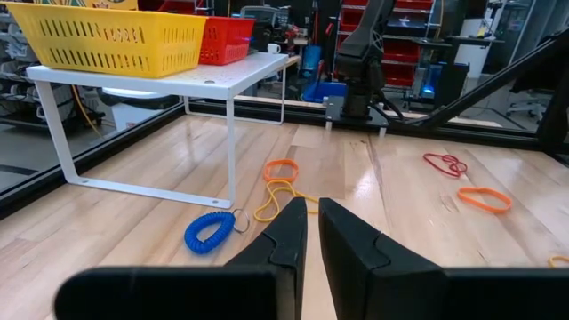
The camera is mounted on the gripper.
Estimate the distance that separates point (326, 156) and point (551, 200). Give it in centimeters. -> 30.9cm
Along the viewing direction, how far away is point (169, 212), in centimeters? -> 31.3cm
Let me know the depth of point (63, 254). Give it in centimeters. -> 24.9cm
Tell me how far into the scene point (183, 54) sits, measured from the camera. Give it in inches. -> 11.9in
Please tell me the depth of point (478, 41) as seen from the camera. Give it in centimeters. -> 313.1cm
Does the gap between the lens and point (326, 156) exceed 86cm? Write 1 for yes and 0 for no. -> 0
